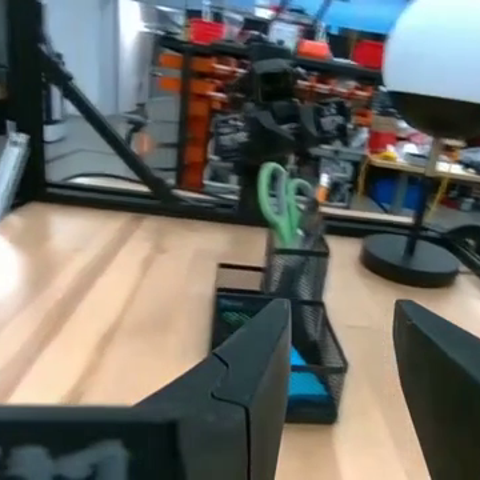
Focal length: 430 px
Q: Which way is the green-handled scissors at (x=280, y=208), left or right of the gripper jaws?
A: left
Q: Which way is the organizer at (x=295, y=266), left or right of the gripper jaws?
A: left
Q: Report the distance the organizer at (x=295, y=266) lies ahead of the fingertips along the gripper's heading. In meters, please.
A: 0.27 m
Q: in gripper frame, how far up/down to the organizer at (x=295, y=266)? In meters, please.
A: down by 0.11 m
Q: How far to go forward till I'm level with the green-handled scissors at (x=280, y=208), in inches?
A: 14 in
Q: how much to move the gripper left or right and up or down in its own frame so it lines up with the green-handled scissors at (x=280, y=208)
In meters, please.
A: left by 0.03 m / down by 0.07 m
